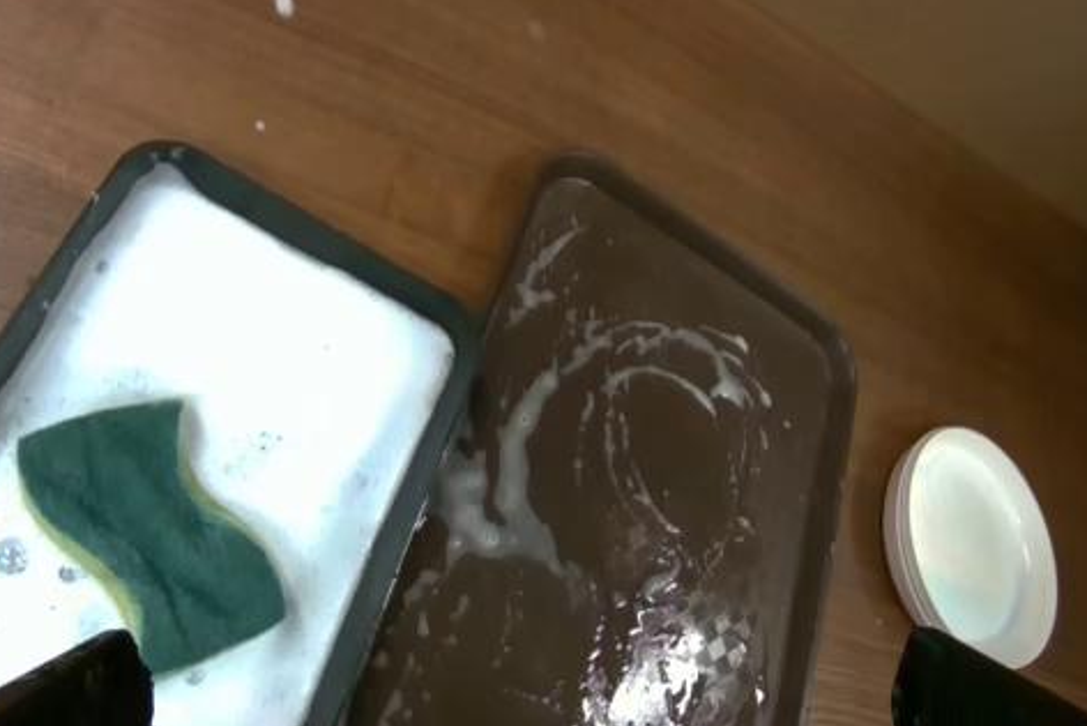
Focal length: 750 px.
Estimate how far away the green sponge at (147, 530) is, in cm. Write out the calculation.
Actual span ≈ 11.0 cm
Edge pixels: (83, 416), (216, 654)
Apparent span = √((216 - 83)² + (654 - 416)²) = 273 px
Depth = focal length · actual span / apparent span = 750 · 11.0 / 273 = 30.2 cm
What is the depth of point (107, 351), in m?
0.328
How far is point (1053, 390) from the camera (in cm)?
71.8
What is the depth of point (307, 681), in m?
0.337
